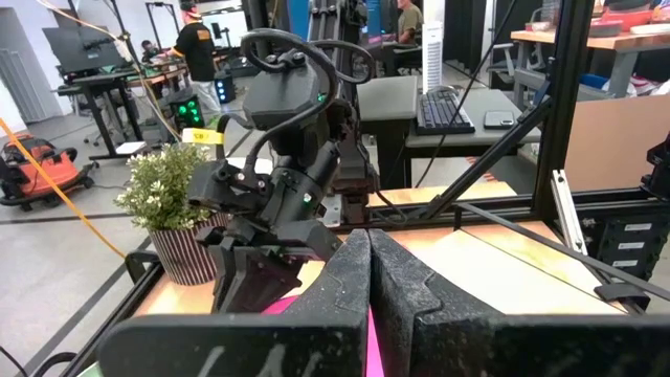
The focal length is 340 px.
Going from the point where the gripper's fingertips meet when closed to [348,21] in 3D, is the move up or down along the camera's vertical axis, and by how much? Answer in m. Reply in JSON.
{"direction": "up", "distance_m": 0.256}

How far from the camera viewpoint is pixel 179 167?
522 mm

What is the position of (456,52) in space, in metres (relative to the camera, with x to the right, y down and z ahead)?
(1.598, -1.864, 4.515)

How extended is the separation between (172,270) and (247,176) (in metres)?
0.397

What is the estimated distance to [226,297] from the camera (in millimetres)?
272

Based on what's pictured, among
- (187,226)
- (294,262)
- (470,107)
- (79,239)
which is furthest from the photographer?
(79,239)

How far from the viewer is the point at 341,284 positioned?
0.070 meters

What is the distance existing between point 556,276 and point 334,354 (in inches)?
13.79

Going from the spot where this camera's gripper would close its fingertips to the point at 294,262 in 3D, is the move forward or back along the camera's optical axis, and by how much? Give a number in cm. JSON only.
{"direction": "forward", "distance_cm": 16.6}

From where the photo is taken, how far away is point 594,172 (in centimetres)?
183.9

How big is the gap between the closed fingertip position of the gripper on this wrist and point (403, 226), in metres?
0.566

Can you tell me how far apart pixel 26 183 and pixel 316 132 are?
3.867m

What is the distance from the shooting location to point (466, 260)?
1.146 ft

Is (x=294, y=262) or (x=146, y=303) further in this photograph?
(x=146, y=303)

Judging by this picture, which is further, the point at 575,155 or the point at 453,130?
the point at 575,155

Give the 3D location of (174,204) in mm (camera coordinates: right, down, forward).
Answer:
(-250, 19, 517)

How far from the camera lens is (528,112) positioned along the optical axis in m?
0.574

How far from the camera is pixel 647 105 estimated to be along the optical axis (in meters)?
1.734

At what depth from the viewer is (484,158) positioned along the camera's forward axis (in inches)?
23.91

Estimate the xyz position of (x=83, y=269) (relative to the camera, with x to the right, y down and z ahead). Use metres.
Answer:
(-1.639, 0.499, 2.161)

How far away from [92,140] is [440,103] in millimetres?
4668

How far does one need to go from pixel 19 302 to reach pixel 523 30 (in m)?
3.941

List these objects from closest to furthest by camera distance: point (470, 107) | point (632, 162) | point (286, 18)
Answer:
point (286, 18) → point (470, 107) → point (632, 162)

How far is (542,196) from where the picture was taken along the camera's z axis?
62.1cm

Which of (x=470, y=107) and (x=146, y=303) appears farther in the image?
(x=470, y=107)

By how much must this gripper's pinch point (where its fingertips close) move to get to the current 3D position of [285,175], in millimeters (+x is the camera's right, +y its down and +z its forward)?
(-56, -34, 190)

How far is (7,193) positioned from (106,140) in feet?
3.612
